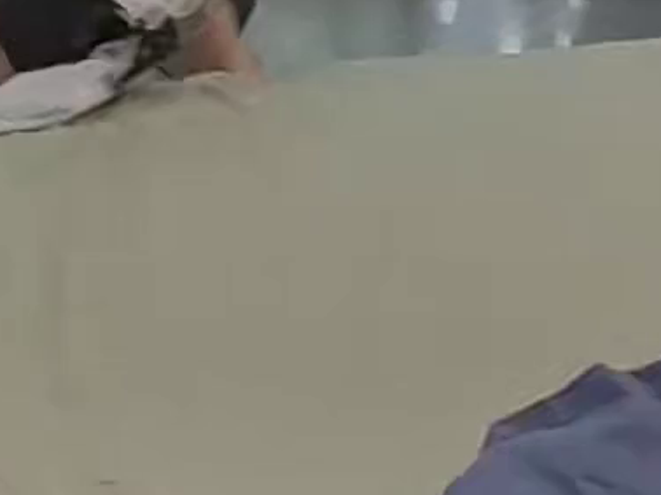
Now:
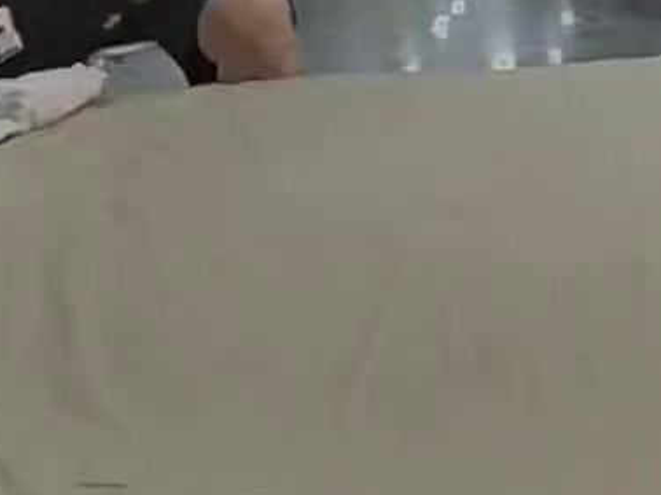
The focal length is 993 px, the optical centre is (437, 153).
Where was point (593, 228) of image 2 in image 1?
[597, 212]
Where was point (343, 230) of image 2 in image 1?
[343, 218]
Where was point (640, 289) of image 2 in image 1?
[645, 275]
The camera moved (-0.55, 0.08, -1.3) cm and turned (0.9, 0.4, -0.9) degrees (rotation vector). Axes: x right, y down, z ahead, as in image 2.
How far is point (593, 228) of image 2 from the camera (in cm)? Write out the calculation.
Match in image 1: (597, 212)
Lens distortion: small
With the camera's turn undone = (597, 212) rotated by (-0.9, -0.4, 0.9) degrees = (589, 230)
Shift in x = 589 − 593 = -4 px, too small to triangulate
Depth by eye ≈ 75.6 cm
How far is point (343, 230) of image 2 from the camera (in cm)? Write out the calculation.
Match in image 1: (343, 218)
Lens distortion: small
With the camera's turn undone = (343, 218) rotated by (-0.9, -0.4, 0.9) degrees = (335, 232)
Shift in x = 335 − 343 = -8 px, too small to triangulate
Depth by eye ≈ 80.8 cm
